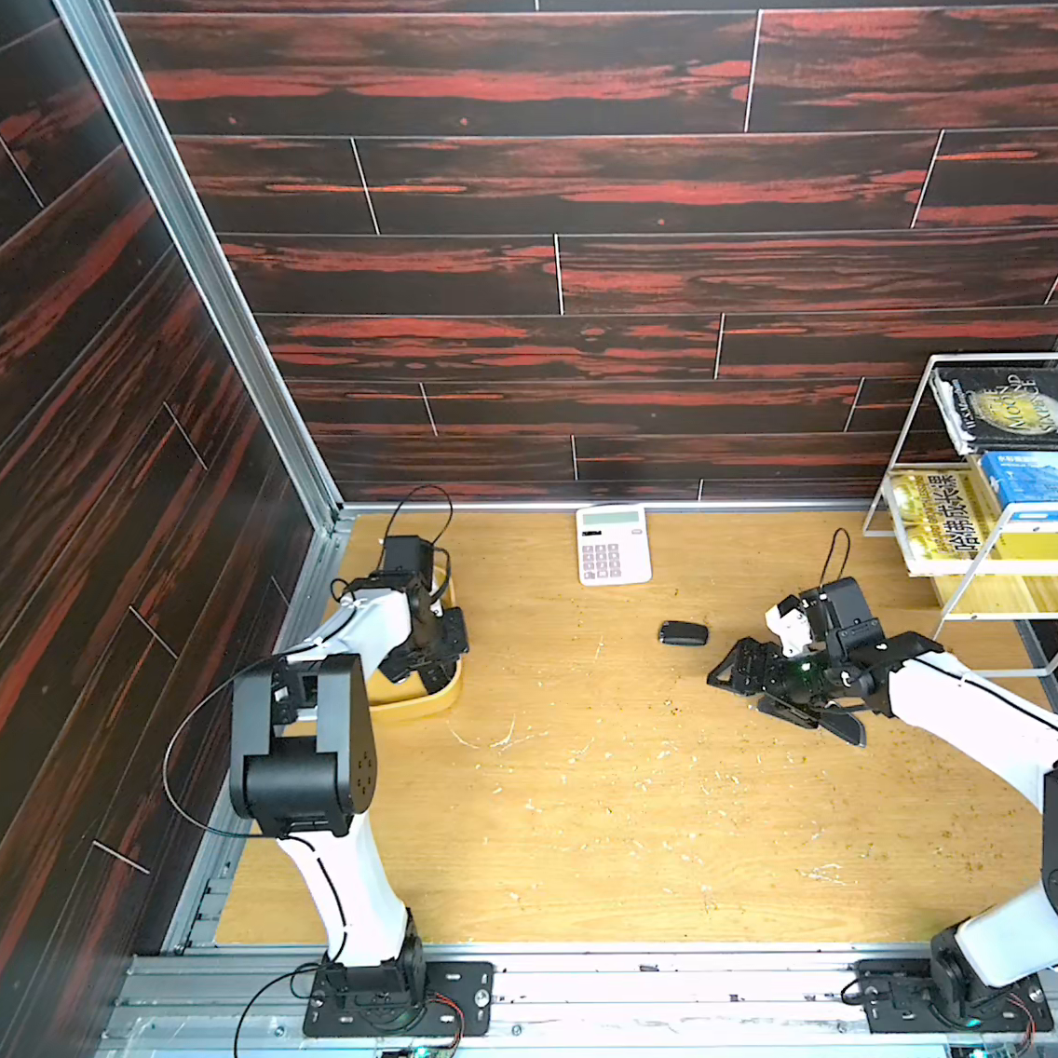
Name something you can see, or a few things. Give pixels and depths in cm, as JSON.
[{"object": "white calculator", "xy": [612, 540], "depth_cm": 116.1}, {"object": "black book gold emblem", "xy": [985, 410], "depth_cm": 85.2}, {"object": "white metal shelf rack", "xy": [1033, 503], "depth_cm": 76.0}, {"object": "blue book", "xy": [1014, 478], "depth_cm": 77.9}]
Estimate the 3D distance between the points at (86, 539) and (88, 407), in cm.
13.8
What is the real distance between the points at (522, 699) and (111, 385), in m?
0.620
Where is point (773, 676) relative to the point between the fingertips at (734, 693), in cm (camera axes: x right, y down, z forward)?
3.0, -3.6, -9.6
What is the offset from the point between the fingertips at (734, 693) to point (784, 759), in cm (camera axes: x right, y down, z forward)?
7.6, 9.7, 4.2
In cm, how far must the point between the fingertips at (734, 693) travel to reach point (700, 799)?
14.8
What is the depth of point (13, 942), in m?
0.624
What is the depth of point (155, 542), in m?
0.818
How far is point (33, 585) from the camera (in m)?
0.646
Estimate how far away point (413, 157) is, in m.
0.805
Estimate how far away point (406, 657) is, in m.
0.898
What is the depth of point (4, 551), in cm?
61.7
